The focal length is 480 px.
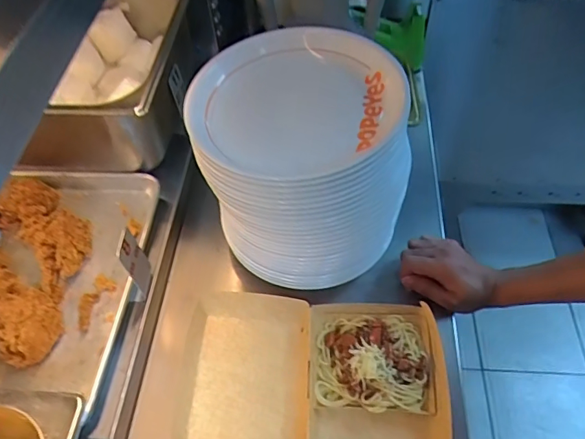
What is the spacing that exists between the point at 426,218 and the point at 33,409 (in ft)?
3.00

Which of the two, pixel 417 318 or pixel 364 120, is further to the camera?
pixel 417 318

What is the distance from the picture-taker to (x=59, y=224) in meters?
0.56

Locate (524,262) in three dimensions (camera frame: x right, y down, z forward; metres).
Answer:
(0.810, 0.150, 1.649)

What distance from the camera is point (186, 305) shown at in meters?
0.59

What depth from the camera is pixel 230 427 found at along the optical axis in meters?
0.49

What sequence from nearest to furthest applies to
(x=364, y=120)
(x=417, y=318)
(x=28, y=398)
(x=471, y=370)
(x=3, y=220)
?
(x=28, y=398) < (x=364, y=120) < (x=417, y=318) < (x=3, y=220) < (x=471, y=370)

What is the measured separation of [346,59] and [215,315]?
1.074ft

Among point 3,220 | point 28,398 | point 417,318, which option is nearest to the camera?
point 28,398

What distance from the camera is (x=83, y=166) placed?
25.20 inches

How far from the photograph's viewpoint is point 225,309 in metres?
0.56

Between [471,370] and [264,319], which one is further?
[471,370]

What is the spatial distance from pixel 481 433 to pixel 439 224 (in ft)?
1.80

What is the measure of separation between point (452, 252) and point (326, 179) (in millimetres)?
228

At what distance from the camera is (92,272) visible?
0.57 meters

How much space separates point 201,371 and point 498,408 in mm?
1029

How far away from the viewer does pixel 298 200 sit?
0.44 metres

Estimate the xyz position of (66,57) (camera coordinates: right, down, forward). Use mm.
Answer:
(-143, -103, 304)

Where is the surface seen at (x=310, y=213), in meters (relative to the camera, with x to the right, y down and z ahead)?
(0.017, -0.005, 0.461)

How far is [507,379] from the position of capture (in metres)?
1.29

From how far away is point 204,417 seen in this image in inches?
19.53

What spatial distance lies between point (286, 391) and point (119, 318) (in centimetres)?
19.7

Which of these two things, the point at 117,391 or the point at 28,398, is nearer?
the point at 28,398
